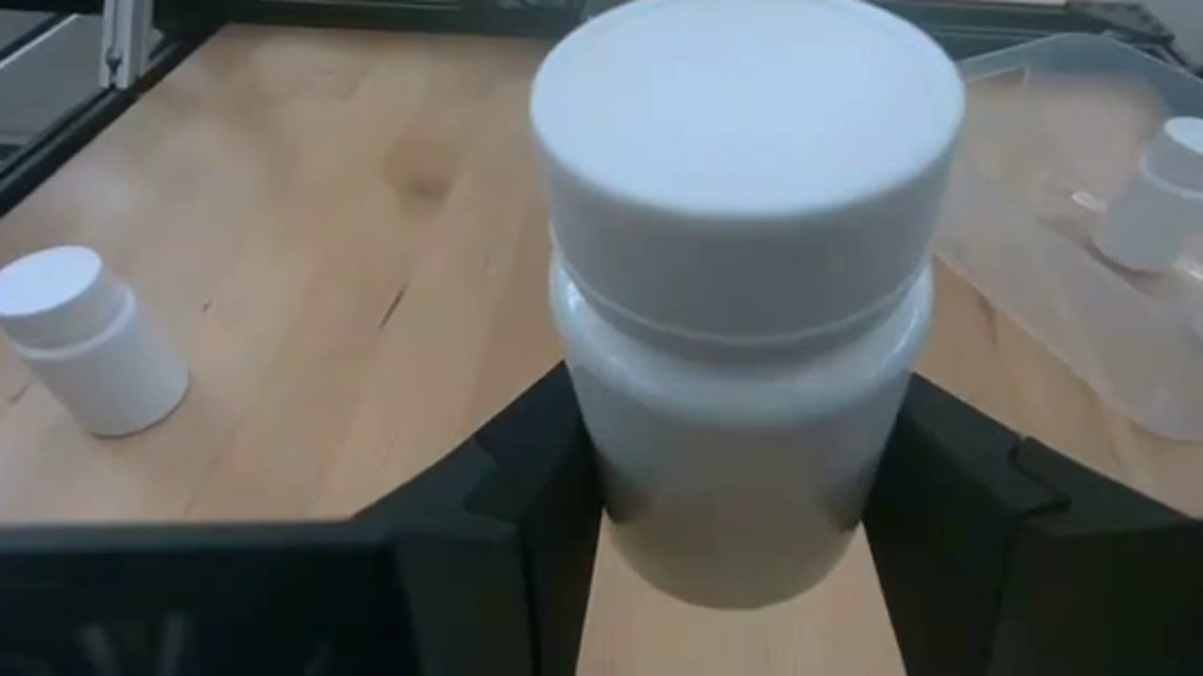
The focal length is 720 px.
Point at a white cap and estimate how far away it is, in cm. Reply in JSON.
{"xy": [746, 106], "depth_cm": 6.0}
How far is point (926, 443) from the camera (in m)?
0.079
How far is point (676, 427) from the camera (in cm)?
6.7
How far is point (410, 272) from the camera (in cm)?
36.0
